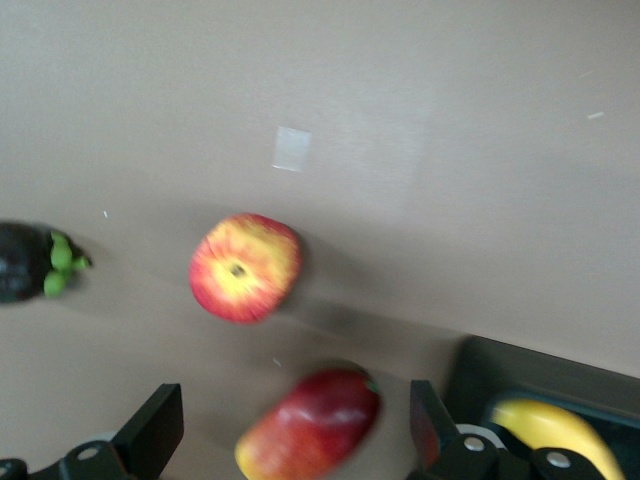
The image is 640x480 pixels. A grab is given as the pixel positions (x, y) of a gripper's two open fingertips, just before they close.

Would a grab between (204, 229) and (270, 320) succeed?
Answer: Yes

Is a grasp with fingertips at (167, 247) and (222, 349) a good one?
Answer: No

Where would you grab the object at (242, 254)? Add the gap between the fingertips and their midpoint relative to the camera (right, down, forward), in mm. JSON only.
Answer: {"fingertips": [[209, 217], [289, 311]], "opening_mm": 84, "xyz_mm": [-50, 14, 264]}

